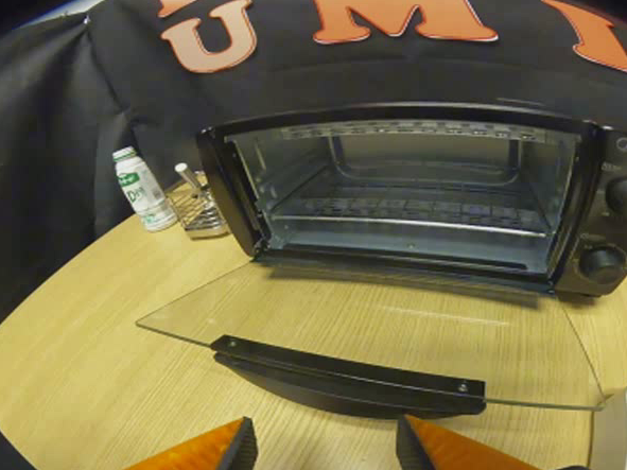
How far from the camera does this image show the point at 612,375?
16.4cm

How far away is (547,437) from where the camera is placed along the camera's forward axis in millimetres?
147

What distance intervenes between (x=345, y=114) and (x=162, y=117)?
84.8 cm

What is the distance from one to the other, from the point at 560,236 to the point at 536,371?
4.46 inches

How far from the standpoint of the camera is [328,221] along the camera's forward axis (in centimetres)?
38.5

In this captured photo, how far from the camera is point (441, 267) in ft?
0.911

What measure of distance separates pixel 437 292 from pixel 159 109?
0.926 m

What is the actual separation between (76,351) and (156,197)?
327mm

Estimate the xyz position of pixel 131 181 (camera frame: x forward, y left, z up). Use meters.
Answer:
(0.531, 0.305, 0.118)

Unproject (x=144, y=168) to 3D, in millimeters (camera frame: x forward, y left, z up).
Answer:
(539, 284, 144)

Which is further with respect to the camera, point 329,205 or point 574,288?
point 329,205

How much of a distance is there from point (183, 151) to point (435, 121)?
2.956ft

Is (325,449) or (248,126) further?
(248,126)

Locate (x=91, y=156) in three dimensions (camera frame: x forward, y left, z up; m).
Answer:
(0.878, 0.659, 0.313)

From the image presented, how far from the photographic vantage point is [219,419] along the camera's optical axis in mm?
221

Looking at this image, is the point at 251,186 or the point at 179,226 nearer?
the point at 251,186

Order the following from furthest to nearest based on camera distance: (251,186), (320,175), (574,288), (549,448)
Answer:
(320,175), (251,186), (574,288), (549,448)

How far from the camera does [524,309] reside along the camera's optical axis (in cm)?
24.2

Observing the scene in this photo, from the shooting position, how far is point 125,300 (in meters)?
0.414

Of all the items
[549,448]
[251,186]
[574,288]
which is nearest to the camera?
[549,448]

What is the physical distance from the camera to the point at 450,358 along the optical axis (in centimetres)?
22.5

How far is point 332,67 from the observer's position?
0.615 meters

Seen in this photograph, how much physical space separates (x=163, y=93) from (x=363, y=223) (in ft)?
2.553
